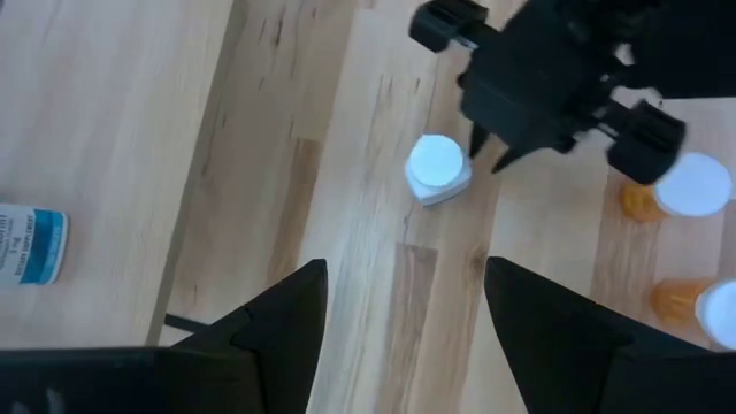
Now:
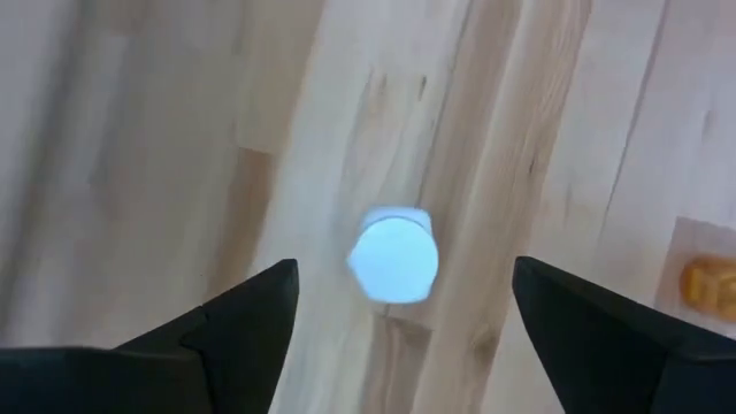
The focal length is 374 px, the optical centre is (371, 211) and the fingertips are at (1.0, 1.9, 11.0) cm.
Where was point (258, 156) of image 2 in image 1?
[308, 143]
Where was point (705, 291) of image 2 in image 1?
[633, 198]
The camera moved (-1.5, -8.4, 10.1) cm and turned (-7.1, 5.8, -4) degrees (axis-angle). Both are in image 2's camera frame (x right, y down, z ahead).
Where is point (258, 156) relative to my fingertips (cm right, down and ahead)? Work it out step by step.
In image 1: (308, 143)
Lens distortion: small
Without the rotation = (308, 143) rotated by (7.1, -5.8, 4) degrees = (272, 86)
Disparity in y = 86 - 156 = -70 px
Pixels from centre = 86 - 211 = -125 px
Depth = (focal length * move down - pixels from centre * move ahead) / disparity = (374 * (-8.4) - (-125) * 10.1) / (-70) = (-3141.6 - (-1262.5)) / (-70) = -1879.1 / (-70) = 26.8 cm
Right of the camera = (x - centre x) * depth / focal length = (258 - 371) * 26.8 / 374 = -8.1 cm
Down from the camera = (y - centre y) * depth / focal length = (156 - 211) * 26.8 / 374 = -3.9 cm
From the fingertips = (right, down, depth) - fingertips = (-8.1, -3.9, 26.8) - (1.0, 1.9, 11.0) = (-9.1, -5.8, 15.8) cm
Would closing now pinch that exact spot? no
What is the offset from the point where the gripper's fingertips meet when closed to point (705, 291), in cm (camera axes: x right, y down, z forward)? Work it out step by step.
In image 1: (633, 198)
Lens distortion: small
Without the rotation = (633, 198) rotated by (7.1, -5.8, 4) degrees = (584, 170)
Disparity in x = 584 - 705 = -121 px
Pixels from centre = 584 - 371 = 213 px
Depth = (focal length * move right - pixels from centre * move ahead) / disparity = (374 * (-1.5) - 213 * 10.1) / (-121) = (-561 - 2151.3) / (-121) = -2712.3 / (-121) = 22.4 cm
Right of the camera ≈ 20.3 cm
Down from the camera ≈ 4.9 cm
From the fingertips = (right, down, depth) - fingertips = (20.3, 4.9, 22.4) - (1.0, 1.9, 11.0) = (19.3, 3.0, 11.4) cm
Would closing now pinch that exact spot? no
